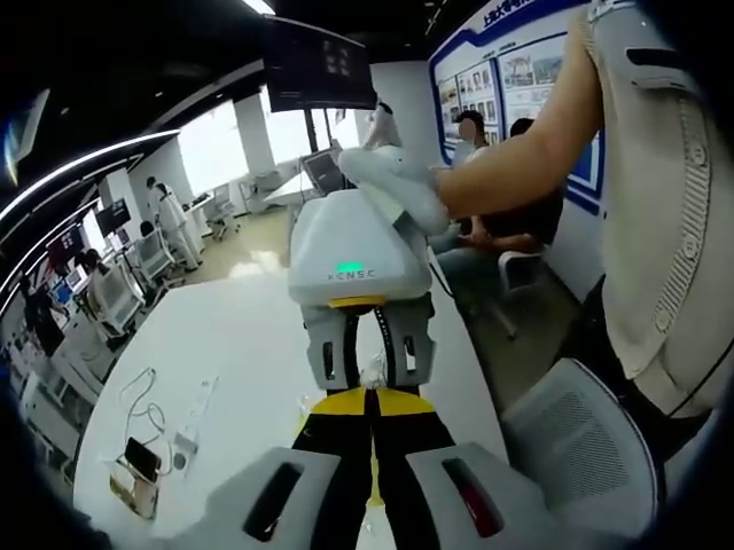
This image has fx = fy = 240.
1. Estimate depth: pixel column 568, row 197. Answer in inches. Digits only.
49.3
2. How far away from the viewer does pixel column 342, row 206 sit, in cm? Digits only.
10.5
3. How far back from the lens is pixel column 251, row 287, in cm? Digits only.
76.5
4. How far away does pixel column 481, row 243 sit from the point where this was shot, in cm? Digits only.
101.5
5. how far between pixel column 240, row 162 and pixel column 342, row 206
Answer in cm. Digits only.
532.4
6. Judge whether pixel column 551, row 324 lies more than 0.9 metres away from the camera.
yes
